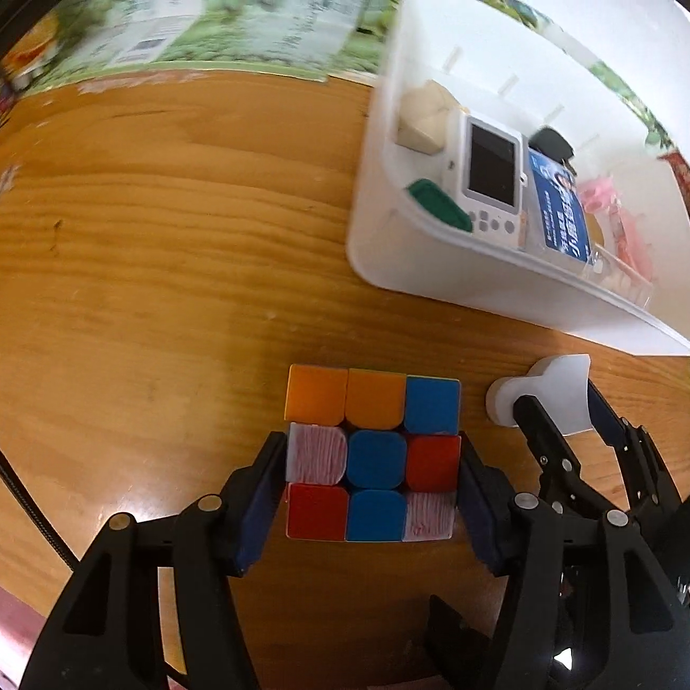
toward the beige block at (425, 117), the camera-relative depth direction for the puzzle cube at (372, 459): farther
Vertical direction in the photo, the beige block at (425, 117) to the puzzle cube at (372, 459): down.
